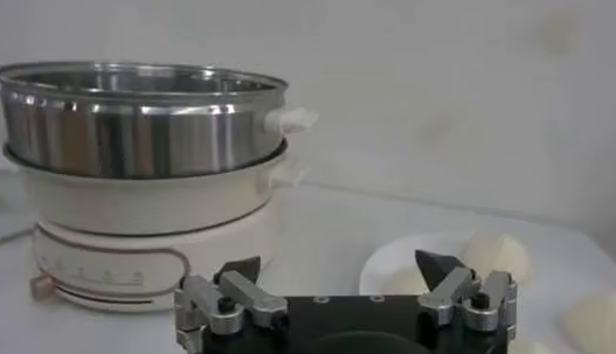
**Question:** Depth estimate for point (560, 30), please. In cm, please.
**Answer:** 57.8

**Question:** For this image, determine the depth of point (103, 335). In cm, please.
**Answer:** 36.0

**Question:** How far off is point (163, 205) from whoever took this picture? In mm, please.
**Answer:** 349

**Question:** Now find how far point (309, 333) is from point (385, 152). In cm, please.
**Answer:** 59.6

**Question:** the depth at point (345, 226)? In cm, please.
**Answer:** 62.8

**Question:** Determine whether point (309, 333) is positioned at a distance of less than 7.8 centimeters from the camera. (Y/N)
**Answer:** N

